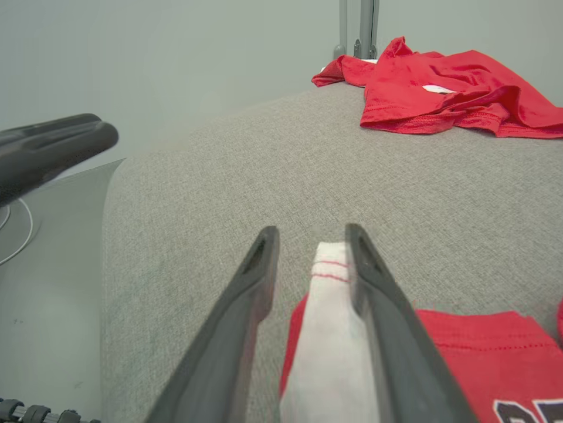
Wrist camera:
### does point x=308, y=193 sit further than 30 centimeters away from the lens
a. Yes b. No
b

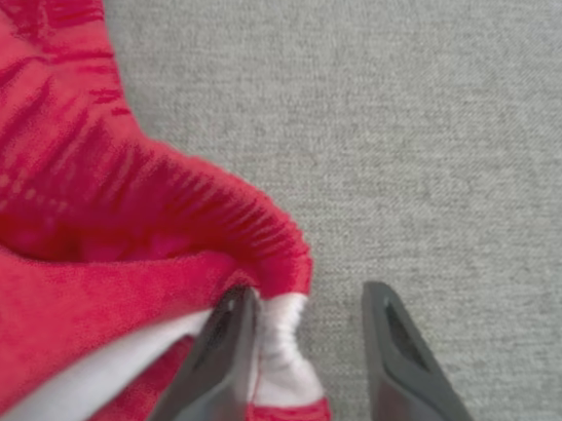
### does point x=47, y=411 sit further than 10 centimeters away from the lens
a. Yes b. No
b

